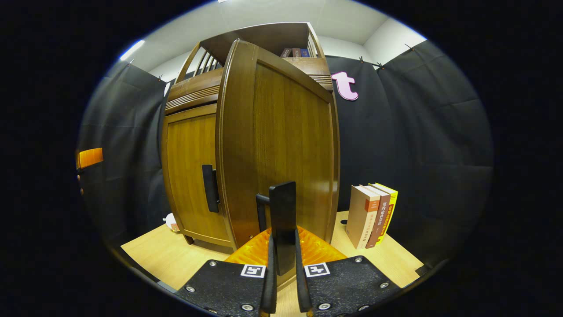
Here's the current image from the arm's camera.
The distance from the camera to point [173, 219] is 511 mm.
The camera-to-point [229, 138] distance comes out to 136 mm.
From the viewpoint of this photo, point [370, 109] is 850 mm away.
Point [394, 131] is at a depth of 823 mm.
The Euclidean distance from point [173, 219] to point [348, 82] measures 1554 mm.
